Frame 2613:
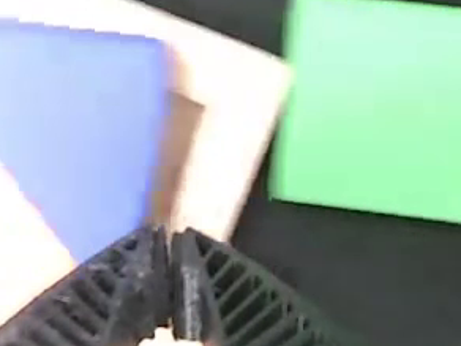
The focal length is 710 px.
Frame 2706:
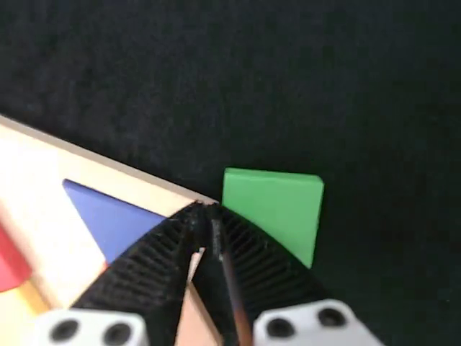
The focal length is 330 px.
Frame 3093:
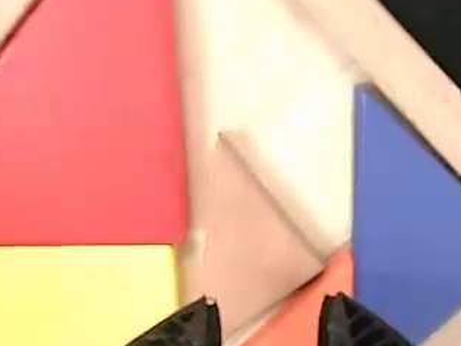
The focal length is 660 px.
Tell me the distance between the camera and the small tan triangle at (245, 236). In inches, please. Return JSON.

{"value_in": 5.6}

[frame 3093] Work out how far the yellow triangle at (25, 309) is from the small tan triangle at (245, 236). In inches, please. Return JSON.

{"value_in": 2.0}

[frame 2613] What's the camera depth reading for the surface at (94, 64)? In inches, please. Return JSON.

{"value_in": 4.6}

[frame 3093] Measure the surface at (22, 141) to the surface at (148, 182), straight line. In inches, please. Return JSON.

{"value_in": 1.0}

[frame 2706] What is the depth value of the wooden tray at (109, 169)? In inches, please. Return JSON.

{"value_in": 4.8}

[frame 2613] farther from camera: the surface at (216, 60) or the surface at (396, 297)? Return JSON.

{"value": "surface at (396, 297)"}

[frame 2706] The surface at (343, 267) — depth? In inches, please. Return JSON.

{"value_in": 5.4}

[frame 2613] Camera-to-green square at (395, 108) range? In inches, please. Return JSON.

{"value_in": 4.8}

